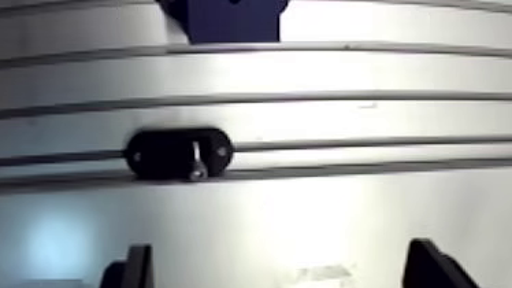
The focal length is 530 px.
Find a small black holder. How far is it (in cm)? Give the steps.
Location: (159, 148)
Edges: (122, 156), (234, 152)
Span in pixels = sqrt((234 - 122)**2 + (156 - 152)**2) = 112 px
True span ~ 10.9 cm
Depth = focal length * true span / span in pixels = 530 * 10.9 / 112 = 51.6 cm
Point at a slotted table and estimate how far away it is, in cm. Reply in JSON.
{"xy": [405, 81], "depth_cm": 49.8}
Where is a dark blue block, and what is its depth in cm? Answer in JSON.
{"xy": [249, 15], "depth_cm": 40.1}
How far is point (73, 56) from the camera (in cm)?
48.0
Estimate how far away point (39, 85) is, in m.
0.485
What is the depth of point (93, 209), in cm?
52.5
